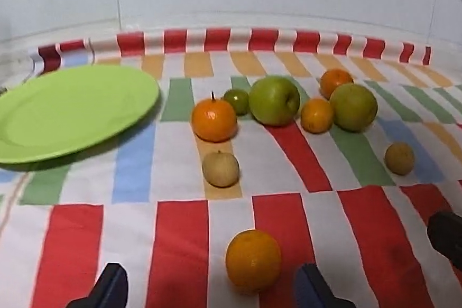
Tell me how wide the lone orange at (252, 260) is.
roughly 31 millimetres
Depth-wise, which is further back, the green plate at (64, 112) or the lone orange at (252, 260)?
the green plate
